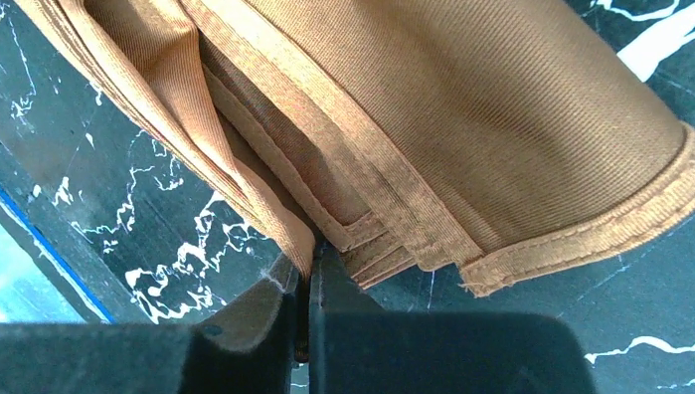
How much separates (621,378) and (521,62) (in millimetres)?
93

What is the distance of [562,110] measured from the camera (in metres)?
0.085

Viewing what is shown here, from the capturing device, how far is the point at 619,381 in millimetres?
120

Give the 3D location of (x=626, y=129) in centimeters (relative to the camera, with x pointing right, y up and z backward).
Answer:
(5.2, 1.3, -8.2)

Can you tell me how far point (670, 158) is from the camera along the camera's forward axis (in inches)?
3.24

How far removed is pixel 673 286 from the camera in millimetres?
100

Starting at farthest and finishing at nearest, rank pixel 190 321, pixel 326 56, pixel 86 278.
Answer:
1. pixel 86 278
2. pixel 190 321
3. pixel 326 56

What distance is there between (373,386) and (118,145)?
0.194m

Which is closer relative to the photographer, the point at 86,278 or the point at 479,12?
the point at 479,12

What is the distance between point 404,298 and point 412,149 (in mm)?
59

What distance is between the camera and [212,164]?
0.128 meters

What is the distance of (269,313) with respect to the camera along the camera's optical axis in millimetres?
81

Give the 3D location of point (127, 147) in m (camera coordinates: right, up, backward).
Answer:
(-0.097, 0.022, -0.186)

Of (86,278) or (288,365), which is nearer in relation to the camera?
(288,365)

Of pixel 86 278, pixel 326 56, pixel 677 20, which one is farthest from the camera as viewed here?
pixel 86 278

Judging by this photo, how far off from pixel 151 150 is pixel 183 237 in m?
0.045

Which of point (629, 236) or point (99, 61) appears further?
point (99, 61)

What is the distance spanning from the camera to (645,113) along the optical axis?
0.081 metres

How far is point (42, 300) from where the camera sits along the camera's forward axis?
413 millimetres

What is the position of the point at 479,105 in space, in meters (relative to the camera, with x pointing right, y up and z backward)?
(0.029, 0.020, -0.095)

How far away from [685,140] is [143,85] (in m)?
0.125

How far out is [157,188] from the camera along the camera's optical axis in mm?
191

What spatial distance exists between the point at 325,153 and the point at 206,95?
40 mm
